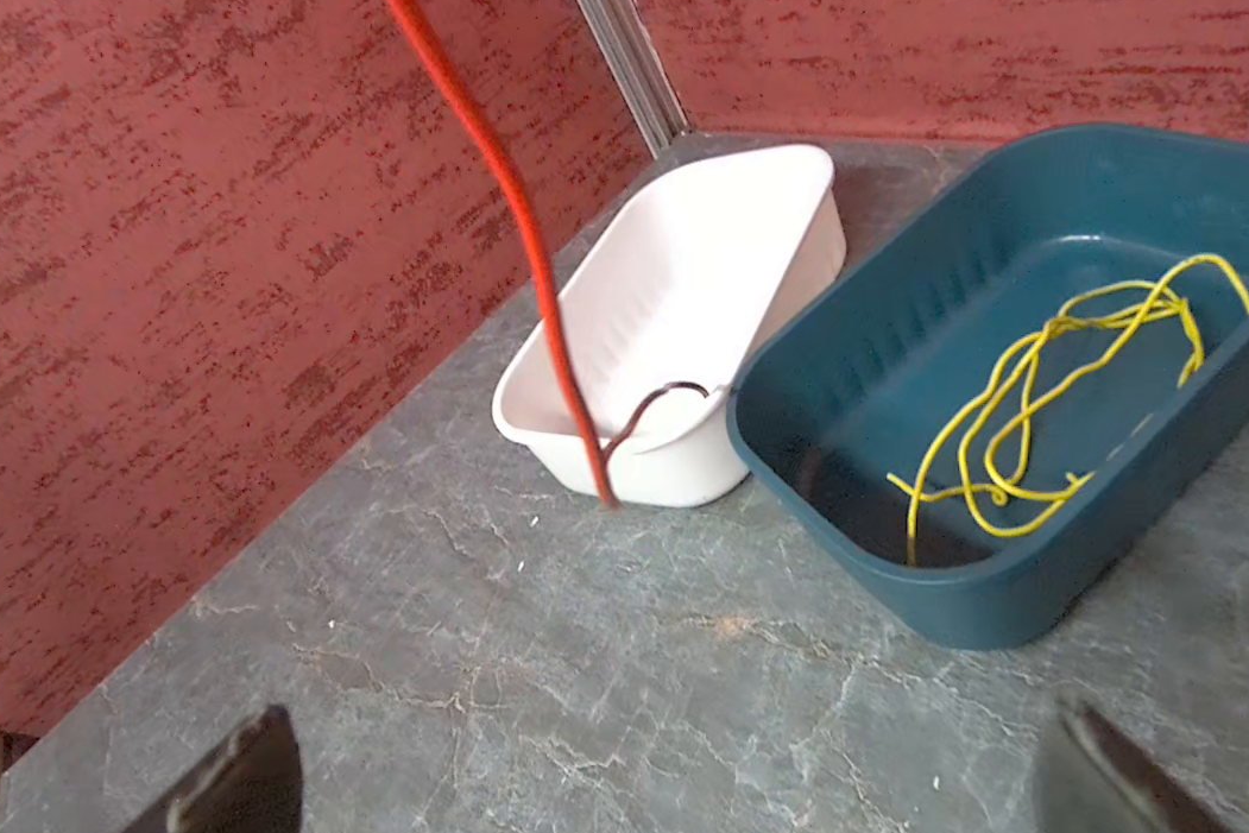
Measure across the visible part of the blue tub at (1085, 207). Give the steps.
Actual size ≈ 16.8 cm
Edges: (923, 212), (1194, 475)
Size in the image = √((1194 − 923)² + (475 − 212)²) = 378 px
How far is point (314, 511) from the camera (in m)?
0.601
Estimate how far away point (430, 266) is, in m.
0.732
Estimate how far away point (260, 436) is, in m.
0.666
